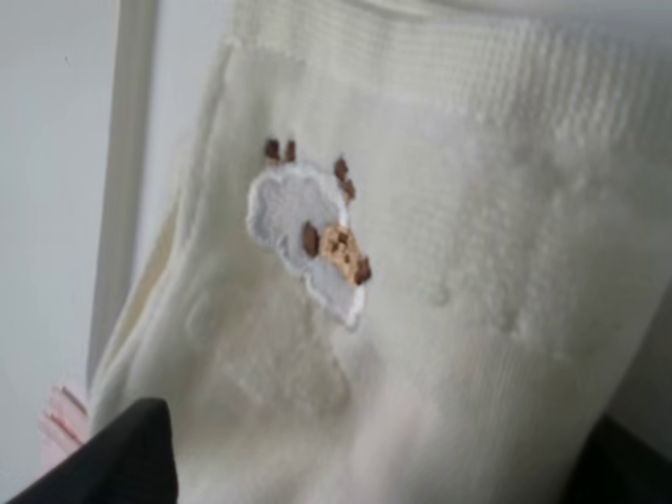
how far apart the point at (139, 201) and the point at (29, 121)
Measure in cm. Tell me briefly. The point at (29, 121) lies at a distance from the point at (139, 201) of about 13.7 cm.
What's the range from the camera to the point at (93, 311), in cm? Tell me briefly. From the lens, the point at (93, 311) is about 29.8 cm away.
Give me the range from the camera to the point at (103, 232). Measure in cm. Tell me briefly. The camera is separated from the point at (103, 232) by 28.7 cm.
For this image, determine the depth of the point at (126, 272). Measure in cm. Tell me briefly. The estimated depth of the point at (126, 272) from the camera is 27.1 cm.
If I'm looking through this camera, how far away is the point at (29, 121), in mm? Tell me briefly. The camera sees the point at (29, 121) at a depth of 351 mm.
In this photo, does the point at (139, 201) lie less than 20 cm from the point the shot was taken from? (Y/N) N
